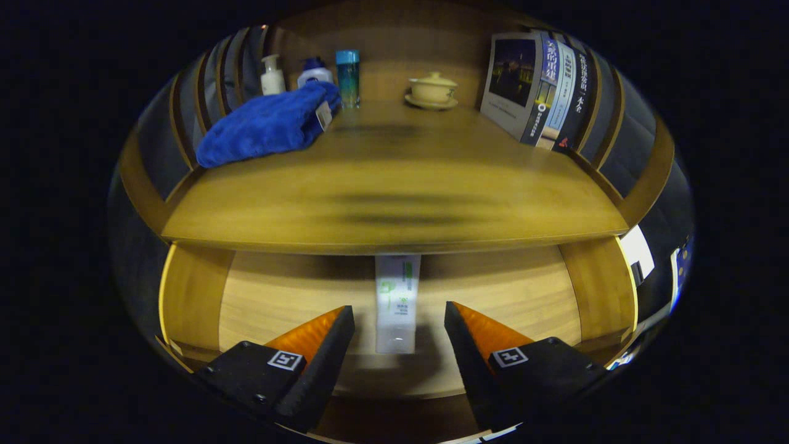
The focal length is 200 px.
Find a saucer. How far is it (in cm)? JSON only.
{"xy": [431, 105], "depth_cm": 26.5}
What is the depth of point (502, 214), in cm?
13.3
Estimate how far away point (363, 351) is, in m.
0.172
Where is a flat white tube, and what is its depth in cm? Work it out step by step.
Pixel: (398, 301)
Opposite edges: (376, 304), (416, 304)
Size in the image = 416 - 376 = 40 px
Actual size: about 3.9 cm
Distance from the camera = focal length * actual size / size in the image = 200 * 3.9 / 40 = 19.5 cm
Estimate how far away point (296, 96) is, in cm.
17.8
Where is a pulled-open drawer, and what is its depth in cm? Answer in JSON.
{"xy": [277, 290], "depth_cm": 20.6}
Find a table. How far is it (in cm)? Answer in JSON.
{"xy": [394, 203], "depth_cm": 13.6}
